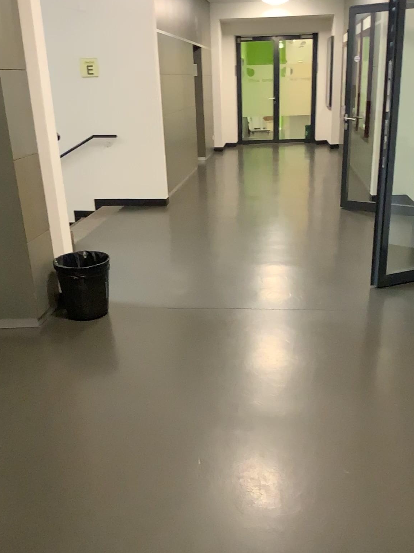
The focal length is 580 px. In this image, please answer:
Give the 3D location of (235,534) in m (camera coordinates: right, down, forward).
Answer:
(0.10, 0.91, 1.99)

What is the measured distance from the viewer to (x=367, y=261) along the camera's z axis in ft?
15.9

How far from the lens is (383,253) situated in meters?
4.30

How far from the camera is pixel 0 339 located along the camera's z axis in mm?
3695

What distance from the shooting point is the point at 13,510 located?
2.17 metres

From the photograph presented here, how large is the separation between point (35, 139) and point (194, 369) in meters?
1.81

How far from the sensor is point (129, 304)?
164 inches

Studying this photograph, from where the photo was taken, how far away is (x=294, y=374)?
3080 millimetres

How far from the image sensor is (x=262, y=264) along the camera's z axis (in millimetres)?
4934

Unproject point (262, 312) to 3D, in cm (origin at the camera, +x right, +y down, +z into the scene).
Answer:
(38, 25, 393)

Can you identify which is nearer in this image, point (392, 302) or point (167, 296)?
point (392, 302)

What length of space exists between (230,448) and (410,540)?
2.74ft

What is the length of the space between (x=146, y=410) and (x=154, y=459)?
0.40 meters

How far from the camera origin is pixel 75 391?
3.02 m

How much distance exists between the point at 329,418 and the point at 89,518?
1175 mm

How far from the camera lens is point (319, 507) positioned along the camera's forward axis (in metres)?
2.10

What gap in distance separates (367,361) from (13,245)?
7.45 ft

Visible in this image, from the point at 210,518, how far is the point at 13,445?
1.01 m

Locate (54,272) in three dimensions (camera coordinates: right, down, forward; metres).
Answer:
(-1.00, -0.03, 3.82)
